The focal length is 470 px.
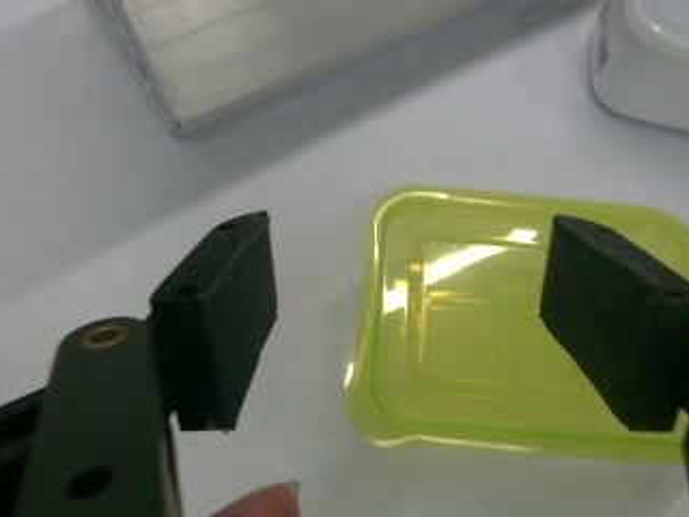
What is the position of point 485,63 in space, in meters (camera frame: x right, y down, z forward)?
(0.098, -0.135, 0.317)

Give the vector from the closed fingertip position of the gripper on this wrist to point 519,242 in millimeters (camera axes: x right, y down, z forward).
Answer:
(70, -3, 107)

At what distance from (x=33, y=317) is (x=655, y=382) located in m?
0.261

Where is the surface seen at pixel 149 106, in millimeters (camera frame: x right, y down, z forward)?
(-120, -94, 298)

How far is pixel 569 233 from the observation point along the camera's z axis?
0.314ft

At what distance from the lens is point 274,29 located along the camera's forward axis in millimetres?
308

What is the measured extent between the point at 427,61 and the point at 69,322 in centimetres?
26.5

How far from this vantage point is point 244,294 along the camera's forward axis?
0.301 feet

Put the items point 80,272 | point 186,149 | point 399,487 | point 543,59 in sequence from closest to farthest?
point 399,487
point 80,272
point 186,149
point 543,59

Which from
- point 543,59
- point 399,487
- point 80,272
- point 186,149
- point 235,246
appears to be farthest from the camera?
point 543,59

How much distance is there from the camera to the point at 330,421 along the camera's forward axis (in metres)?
0.216

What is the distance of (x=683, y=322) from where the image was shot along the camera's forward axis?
0.232 feet

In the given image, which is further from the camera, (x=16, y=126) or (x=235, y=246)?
(x=16, y=126)

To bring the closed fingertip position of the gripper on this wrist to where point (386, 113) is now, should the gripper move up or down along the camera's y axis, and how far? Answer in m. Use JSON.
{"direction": "up", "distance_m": 0.088}

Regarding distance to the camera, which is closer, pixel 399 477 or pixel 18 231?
pixel 399 477

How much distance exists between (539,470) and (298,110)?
0.240 metres

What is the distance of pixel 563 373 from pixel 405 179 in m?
0.136

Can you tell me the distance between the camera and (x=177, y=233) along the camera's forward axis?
0.259 meters

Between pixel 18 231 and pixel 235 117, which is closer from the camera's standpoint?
pixel 18 231

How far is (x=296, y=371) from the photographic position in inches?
8.90

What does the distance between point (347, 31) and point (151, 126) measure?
13.9 centimetres

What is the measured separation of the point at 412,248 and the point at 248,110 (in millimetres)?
152

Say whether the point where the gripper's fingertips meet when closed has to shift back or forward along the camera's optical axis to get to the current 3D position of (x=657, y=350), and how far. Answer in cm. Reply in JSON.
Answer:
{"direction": "back", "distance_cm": 3.4}

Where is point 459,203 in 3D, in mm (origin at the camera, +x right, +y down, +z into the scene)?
(53, -25, 211)

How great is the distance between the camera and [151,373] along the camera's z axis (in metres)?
0.068

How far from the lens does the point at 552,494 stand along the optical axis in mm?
201

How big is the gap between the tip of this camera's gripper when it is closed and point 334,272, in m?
0.143
